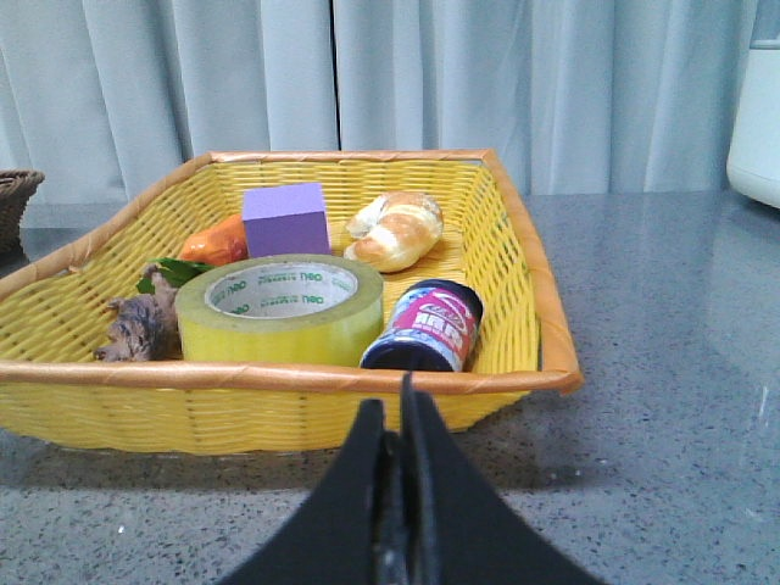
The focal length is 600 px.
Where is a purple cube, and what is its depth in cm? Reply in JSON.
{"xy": [287, 218], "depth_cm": 43.7}
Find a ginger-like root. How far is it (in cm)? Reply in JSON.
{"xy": [138, 327], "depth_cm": 33.3}
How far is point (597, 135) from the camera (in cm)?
71.6
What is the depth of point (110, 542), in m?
0.235
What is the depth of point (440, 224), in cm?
48.1
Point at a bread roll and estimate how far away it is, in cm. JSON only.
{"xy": [393, 230], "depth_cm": 45.6}
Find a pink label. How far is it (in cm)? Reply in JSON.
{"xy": [427, 327], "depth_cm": 28.4}
